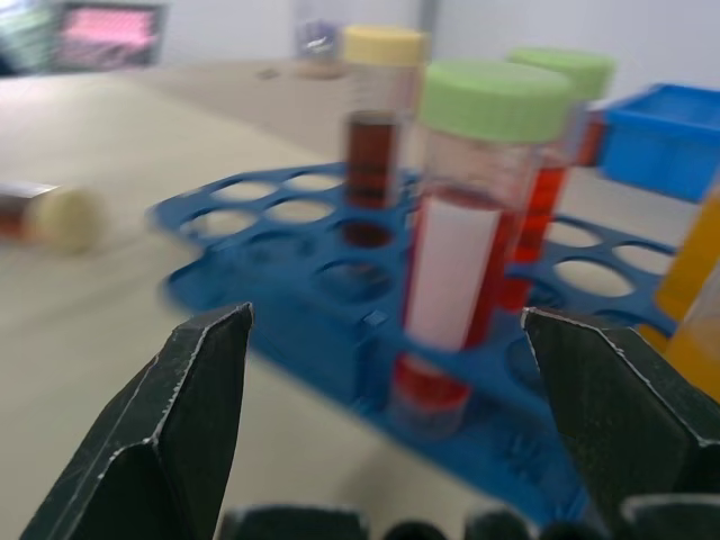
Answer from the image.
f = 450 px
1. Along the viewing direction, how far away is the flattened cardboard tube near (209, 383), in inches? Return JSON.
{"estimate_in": null}
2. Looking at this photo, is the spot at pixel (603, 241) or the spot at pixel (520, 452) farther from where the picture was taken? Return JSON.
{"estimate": "spot at pixel (603, 241)"}
